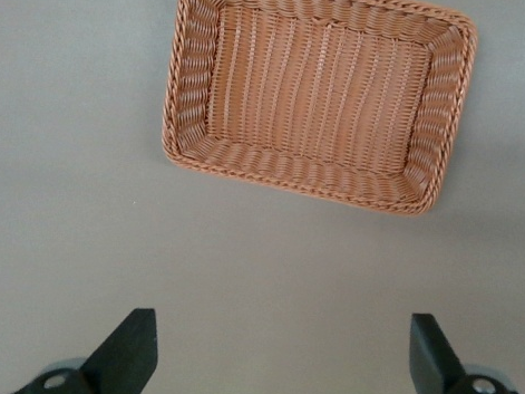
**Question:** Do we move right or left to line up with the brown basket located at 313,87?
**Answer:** right

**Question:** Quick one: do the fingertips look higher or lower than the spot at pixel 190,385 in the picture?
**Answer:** higher

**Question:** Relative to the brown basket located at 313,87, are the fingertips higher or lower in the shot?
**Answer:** lower

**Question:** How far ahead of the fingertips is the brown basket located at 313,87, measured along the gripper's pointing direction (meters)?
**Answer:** 0.413

